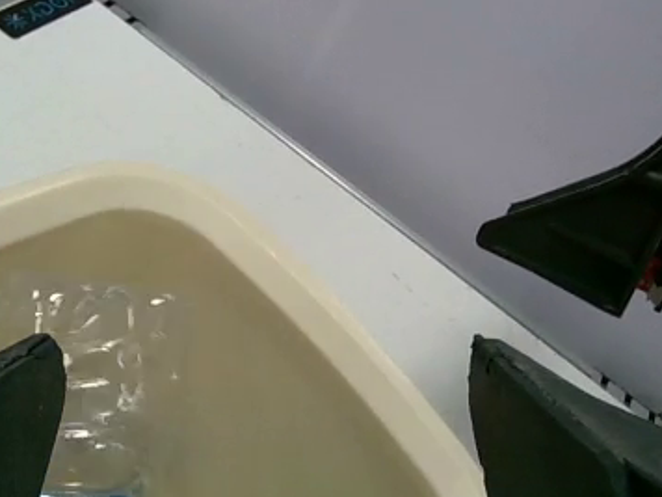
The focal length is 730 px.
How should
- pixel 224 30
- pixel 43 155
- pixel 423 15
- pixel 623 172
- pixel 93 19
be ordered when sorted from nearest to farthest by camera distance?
pixel 623 172
pixel 43 155
pixel 423 15
pixel 93 19
pixel 224 30

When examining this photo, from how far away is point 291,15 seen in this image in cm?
69.6

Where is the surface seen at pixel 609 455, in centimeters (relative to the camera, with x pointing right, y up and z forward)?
(3.2, -2.4, 8.6)

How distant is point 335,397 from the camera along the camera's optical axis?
25.8 cm

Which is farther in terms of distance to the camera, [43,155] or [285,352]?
[43,155]

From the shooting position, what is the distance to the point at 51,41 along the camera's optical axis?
648mm

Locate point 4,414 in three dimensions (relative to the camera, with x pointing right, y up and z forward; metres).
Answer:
(-0.054, -0.027, 0.116)

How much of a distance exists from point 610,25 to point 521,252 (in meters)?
0.306

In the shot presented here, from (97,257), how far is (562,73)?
18.98 inches

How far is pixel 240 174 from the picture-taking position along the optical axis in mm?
661

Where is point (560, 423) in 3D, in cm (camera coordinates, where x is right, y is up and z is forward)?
(3.1, -2.3, 9.9)

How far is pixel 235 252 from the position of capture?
0.259 m

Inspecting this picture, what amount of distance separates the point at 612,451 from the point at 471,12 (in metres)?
0.588

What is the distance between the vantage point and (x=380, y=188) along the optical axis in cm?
76.2

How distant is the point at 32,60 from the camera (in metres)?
0.625

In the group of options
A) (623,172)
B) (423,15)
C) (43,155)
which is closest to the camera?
(623,172)

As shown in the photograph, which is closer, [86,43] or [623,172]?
[623,172]

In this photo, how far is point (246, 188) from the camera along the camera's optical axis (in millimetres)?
652

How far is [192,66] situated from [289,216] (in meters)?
0.224

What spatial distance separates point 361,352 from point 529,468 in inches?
5.62

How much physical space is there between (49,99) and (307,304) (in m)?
0.444

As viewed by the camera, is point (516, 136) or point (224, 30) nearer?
point (516, 136)

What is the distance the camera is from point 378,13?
660 millimetres
